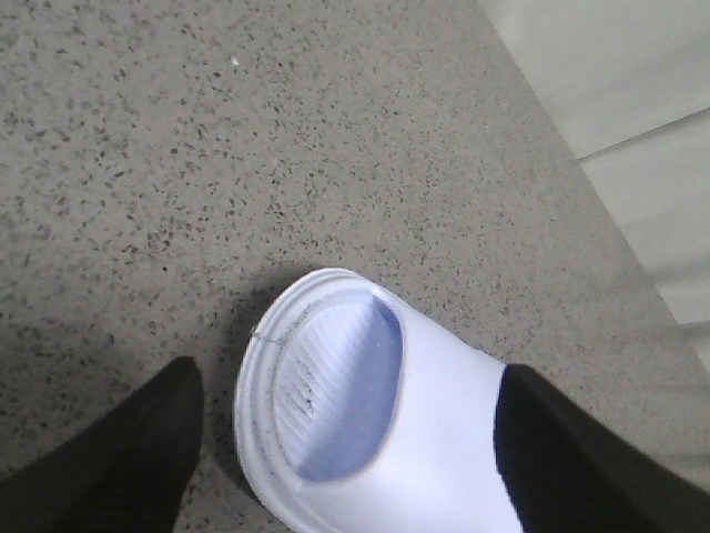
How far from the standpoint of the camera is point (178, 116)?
20.1cm

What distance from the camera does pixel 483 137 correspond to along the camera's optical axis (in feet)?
1.235

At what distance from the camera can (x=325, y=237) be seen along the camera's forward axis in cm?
24.1

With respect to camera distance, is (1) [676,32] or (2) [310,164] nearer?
(2) [310,164]

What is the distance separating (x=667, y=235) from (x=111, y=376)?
0.548m

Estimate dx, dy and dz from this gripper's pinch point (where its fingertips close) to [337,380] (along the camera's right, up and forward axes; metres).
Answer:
(-0.006, -0.017, 0.086)

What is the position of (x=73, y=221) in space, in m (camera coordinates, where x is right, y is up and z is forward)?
(-0.085, 0.007, 0.166)

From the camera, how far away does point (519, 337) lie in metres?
0.347

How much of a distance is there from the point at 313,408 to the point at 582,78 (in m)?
0.387

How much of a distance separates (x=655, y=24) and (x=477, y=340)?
11.12 inches

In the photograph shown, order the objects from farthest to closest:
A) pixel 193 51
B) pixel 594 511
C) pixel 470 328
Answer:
pixel 470 328 → pixel 193 51 → pixel 594 511

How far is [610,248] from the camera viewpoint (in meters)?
0.512

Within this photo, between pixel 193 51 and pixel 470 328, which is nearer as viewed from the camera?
pixel 193 51

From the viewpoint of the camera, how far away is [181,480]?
0.098m

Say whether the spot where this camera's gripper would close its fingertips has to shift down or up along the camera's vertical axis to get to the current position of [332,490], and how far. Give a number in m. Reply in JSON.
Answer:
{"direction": "down", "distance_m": 0.042}

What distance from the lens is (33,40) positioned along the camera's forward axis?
17.0 centimetres

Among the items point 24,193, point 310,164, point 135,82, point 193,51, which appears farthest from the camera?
point 310,164

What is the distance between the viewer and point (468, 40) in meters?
0.396

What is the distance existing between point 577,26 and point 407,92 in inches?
7.45

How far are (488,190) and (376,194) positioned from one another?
0.386ft

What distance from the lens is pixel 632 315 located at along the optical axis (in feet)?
1.678

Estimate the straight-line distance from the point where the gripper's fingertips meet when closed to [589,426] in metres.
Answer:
0.047

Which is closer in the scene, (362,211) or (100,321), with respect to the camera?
(100,321)

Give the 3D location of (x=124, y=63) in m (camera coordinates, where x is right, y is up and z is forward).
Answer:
(-0.080, 0.062, 0.191)

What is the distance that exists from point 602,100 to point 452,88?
0.177 metres

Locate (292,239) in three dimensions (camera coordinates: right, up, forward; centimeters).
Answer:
(-2.7, 0.2, 22.7)

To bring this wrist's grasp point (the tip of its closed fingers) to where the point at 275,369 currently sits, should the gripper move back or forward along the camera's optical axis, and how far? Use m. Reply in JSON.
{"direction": "forward", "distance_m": 0.056}
